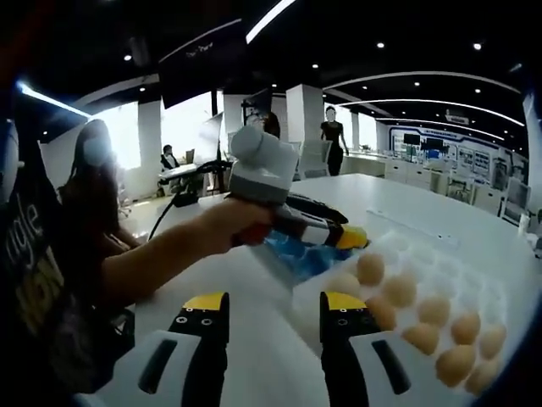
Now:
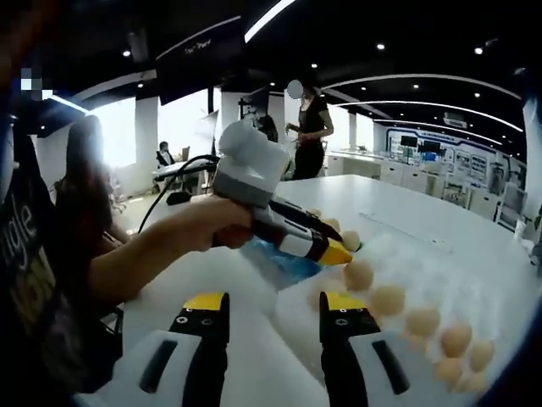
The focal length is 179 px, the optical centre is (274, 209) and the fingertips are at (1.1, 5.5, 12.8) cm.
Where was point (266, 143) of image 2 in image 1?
[279, 146]
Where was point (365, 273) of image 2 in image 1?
[376, 267]
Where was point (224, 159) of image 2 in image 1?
[238, 163]
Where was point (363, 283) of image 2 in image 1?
[375, 277]
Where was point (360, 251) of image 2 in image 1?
[368, 247]
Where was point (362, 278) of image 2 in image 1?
[374, 272]
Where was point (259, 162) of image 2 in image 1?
[273, 164]
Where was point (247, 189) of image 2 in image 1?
[266, 189]
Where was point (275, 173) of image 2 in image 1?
[289, 173]
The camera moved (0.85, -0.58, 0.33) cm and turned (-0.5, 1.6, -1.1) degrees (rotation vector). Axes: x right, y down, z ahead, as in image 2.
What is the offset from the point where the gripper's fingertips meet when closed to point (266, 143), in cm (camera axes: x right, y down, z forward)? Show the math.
Same point in image 1: (279, 146)
Lens distortion: small
With the camera's turn undone = (279, 146) rotated by (0.5, -1.6, 1.1) degrees = (275, 144)
Shift in x = 275 - 266 = 9 px, too small to triangulate
Depth by eye ~ 16.3 cm
Right of the camera ~ -0.7 cm
Down from the camera ~ -6.3 cm
Offset = (right, down, depth) - fingertips = (-0.7, -6.3, 16.3) - (1.1, 5.5, 12.8) = (-1.8, -11.8, 3.5) cm
Between the fingers? no
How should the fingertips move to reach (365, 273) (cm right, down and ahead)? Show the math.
Same point in image 1: (376, 267)
Lens distortion: too large to triangulate
Depth by eye ~ 17.1 cm
Right of the camera ~ 10.1 cm
Down from the camera ~ 7.0 cm
Offset = (right, down, depth) - fingertips = (10.1, 7.0, 17.1) - (1.1, 5.5, 12.8) = (9.0, 1.5, 4.3) cm
Between the fingers? no
